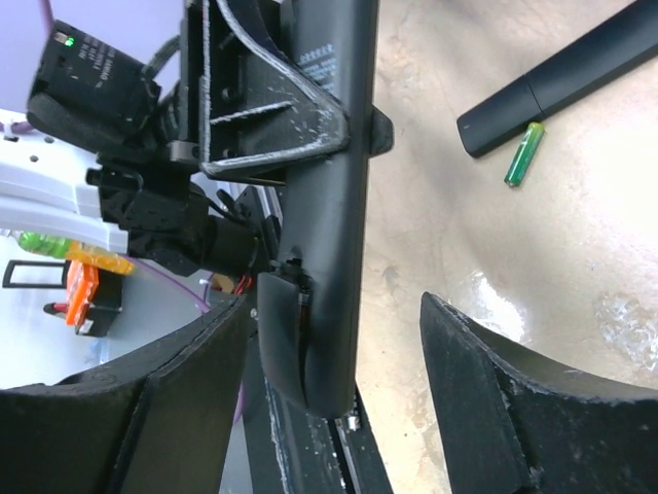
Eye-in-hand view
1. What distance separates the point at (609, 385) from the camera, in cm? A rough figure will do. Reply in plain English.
By my estimate, the point at (609, 385) is 7 centimeters from the camera.
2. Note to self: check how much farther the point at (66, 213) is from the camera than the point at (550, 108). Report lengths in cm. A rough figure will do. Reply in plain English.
The point at (66, 213) is more remote from the camera than the point at (550, 108) by 7 centimeters.
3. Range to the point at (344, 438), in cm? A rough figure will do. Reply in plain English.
The point at (344, 438) sits 33 centimeters from the camera.
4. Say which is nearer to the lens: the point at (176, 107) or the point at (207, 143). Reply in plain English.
Of the point at (176, 107) and the point at (207, 143), the one in front from the camera's view is the point at (207, 143).
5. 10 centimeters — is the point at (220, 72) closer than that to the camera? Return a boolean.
false
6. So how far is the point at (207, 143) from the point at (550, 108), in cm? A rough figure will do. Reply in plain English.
A string stretched from the point at (207, 143) to the point at (550, 108) would measure 22 centimeters.
